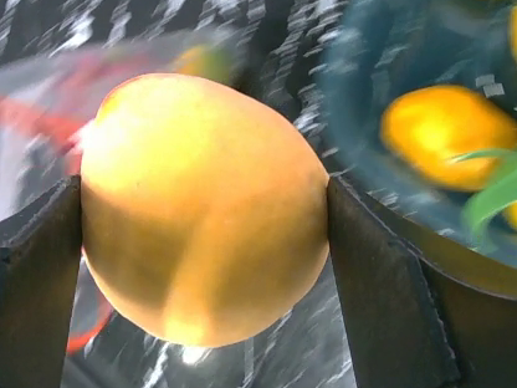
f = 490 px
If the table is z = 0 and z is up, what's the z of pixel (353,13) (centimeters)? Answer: approximately 0.0 centimetres
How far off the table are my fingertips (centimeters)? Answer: approximately 28.5 centimetres
